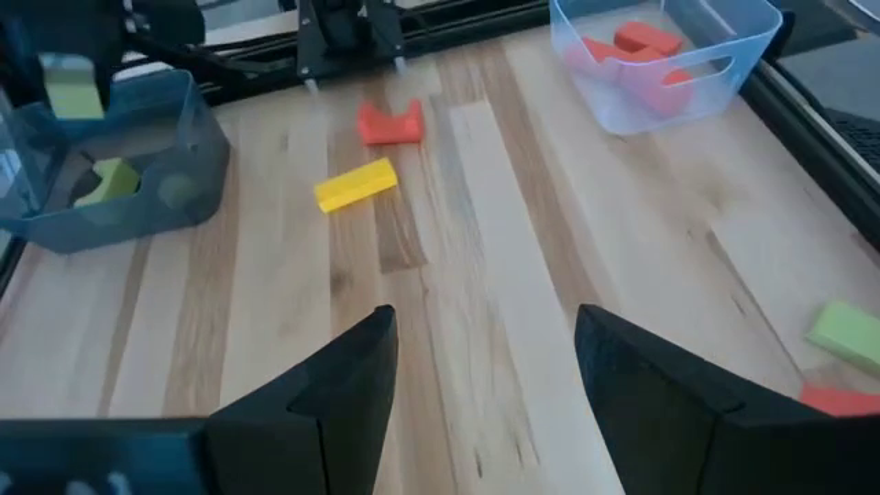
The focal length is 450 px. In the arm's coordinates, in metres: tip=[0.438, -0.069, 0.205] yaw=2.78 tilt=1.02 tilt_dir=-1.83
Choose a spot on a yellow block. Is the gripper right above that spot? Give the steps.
Yellow block: pixel (371, 178)
Where the gripper would land: (512, 486)
Gap right in the picture ~ -0.106 m
Gap up in the picture ~ 0.253 m
Picture right, in the arm's axes = (cos(yaw), sin(yaw)) = (cos(2.78), sin(2.78)) = (-0.935, 0.354)
Picture up, in the arm's axes = (-sin(yaw), cos(yaw)) = (-0.354, -0.935)
Move = gap right * picture right + gap up * picture up = -0.106 * (-0.935, 0.354) + 0.253 * (-0.354, -0.935) = (0.010, -0.274) m
Goal = tip + move = (0.438, -0.069) + (0.010, -0.274) = (0.448, -0.343) m
Distance to move = sqrt(0.010**2 + (-0.274)**2) = 0.274 m
Lined up (within 0.02 m)? 0.274 >= 0.02, so no
